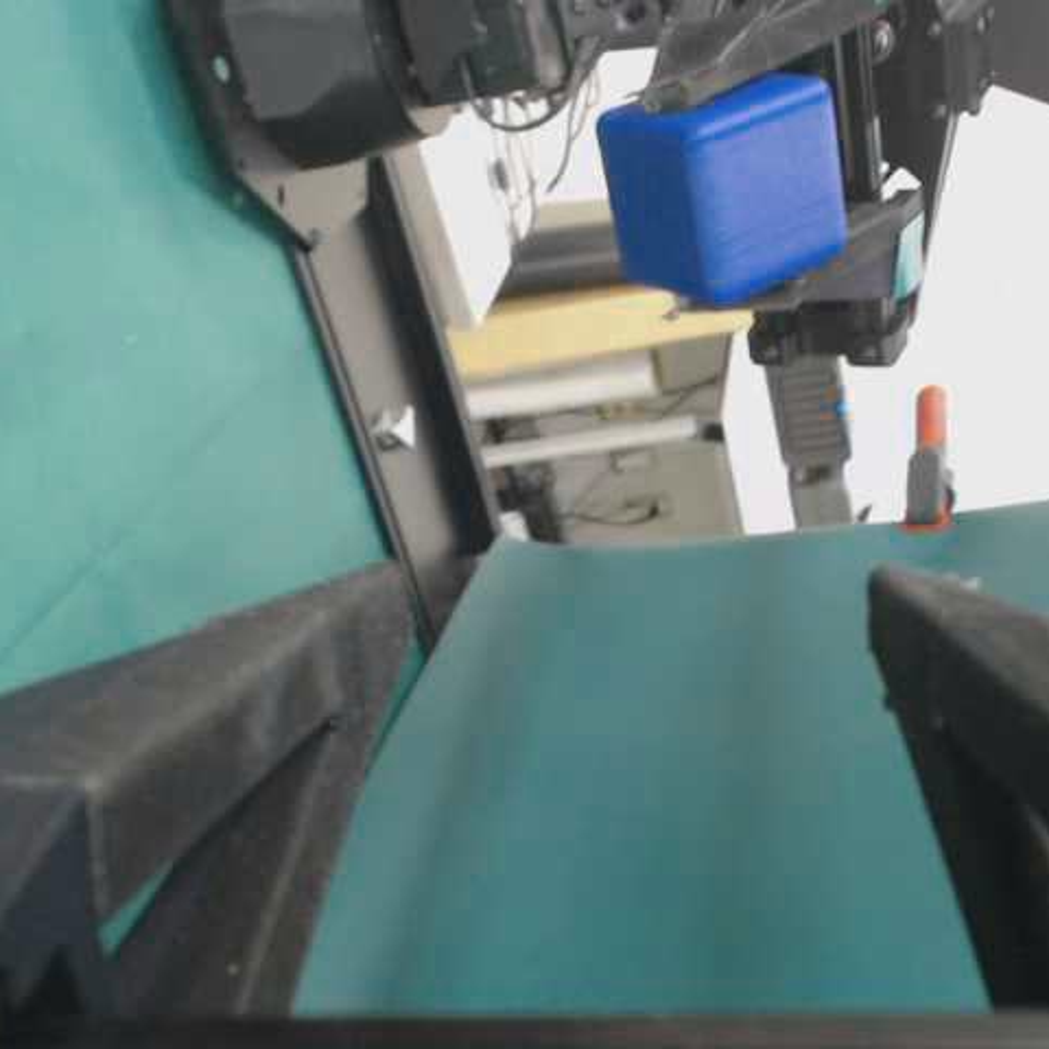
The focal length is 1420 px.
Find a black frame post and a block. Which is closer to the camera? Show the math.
Black frame post: pixel (420, 438), depth: about 87.0 cm
Block: pixel (724, 184), depth: about 30.1 cm
Comparison: 30.1 < 87.0
Closer: block
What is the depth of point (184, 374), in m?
0.64
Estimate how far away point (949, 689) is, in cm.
13.2
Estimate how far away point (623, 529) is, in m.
2.06
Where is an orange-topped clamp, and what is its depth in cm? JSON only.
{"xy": [932, 449], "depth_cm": 91.8}
